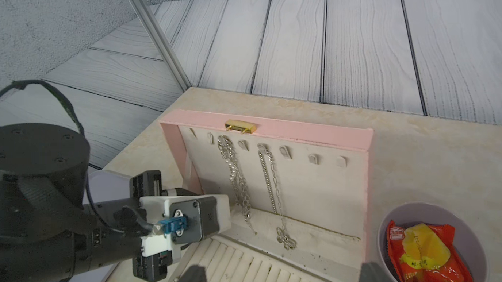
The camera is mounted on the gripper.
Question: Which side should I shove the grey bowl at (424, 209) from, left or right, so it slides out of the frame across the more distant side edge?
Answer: right

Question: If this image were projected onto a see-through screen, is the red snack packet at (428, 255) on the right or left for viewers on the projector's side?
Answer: right

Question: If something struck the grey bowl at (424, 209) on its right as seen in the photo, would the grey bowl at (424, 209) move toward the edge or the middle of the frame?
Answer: the middle

